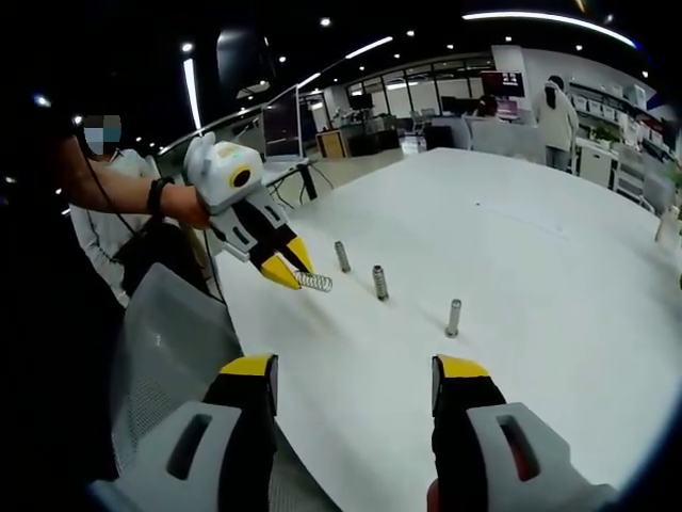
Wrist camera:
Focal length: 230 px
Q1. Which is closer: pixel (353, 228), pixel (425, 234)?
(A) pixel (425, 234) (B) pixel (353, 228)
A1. (A)

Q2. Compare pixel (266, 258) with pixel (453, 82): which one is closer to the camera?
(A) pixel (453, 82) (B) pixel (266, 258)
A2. (B)

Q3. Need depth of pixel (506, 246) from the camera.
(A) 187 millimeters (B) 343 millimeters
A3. (B)

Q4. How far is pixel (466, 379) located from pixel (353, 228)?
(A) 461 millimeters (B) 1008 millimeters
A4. (A)

